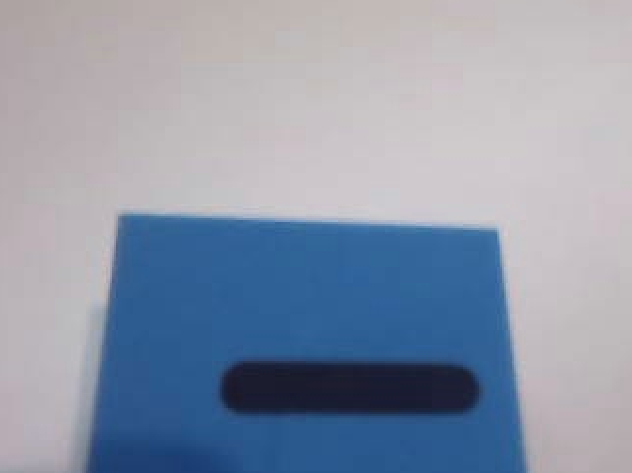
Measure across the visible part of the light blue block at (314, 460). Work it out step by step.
True size ≈ 5.0 cm
Edges: (89, 460), (525, 460)
Size in pixels = 525 − 89 = 436 px
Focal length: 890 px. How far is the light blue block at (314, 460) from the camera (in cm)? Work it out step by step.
Distance from the camera = focal length × true size ÷ size in pixels = 890 × 5.0 ÷ 436 = 10.2 cm
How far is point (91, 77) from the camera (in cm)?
18.3
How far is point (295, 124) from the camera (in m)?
0.186
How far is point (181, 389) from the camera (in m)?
0.104
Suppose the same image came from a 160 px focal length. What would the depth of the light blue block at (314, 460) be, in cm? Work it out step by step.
Distance from the camera = focal length × true size ÷ size in pixels = 160 × 5.0 ÷ 436 = 1.8 cm
